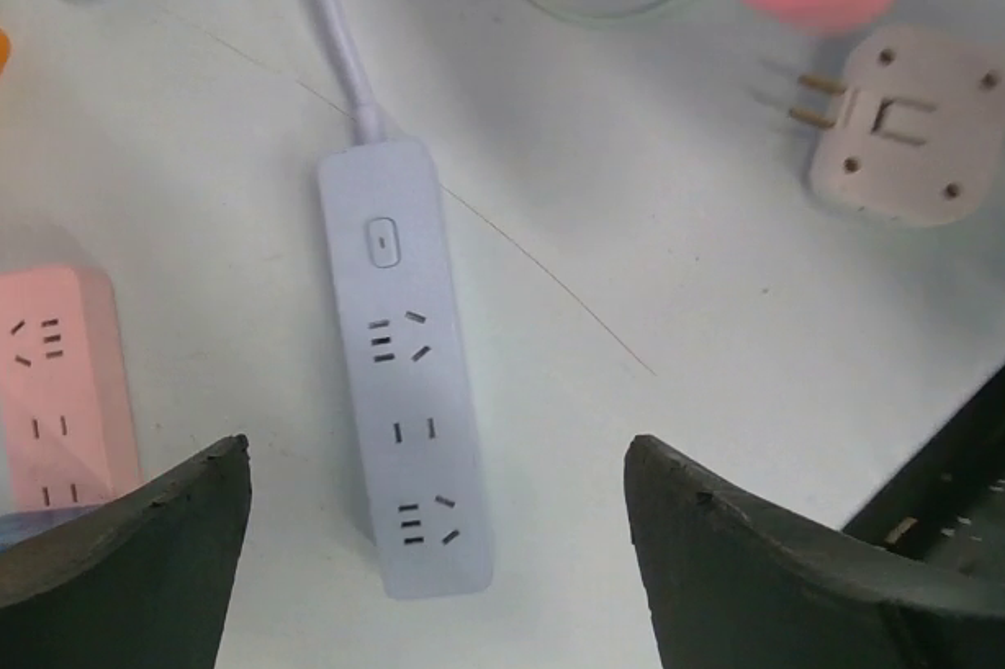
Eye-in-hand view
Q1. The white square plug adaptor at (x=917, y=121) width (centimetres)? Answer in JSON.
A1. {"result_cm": 6.1}

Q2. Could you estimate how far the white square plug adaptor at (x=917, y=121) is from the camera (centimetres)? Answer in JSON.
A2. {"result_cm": 25.1}

